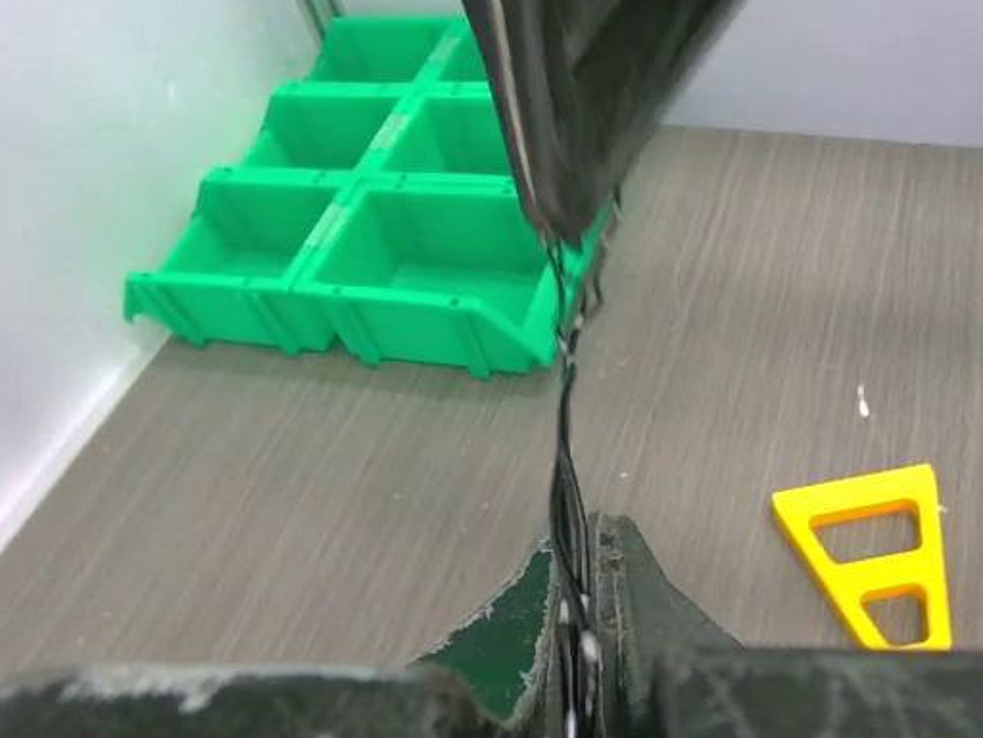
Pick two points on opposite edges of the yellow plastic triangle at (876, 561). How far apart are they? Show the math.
True size ≈ 7.4 cm
Edge pixels: (810, 569), (943, 555)
Apparent size = √((943 - 810)² + (569 - 555)²) = 134 px
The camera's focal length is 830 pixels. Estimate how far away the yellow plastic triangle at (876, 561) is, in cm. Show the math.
Depth = focal length · true size / apparent size = 830 · 7.4 / 134 = 45.8 cm
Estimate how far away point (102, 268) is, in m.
0.65
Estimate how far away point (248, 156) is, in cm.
75.7
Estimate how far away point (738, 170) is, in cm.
70.9
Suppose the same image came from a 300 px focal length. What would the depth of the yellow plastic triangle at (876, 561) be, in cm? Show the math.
Depth = focal length · true size / apparent size = 300 · 7.4 / 134 = 16.6 cm
